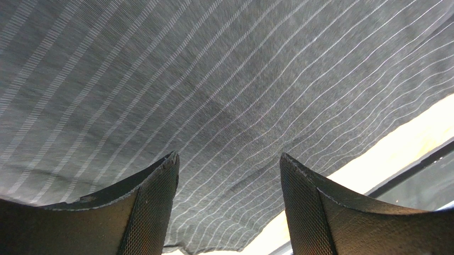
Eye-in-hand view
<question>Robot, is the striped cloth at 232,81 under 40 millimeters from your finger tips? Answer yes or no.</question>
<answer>no</answer>
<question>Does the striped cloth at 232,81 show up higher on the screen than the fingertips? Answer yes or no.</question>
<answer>yes</answer>
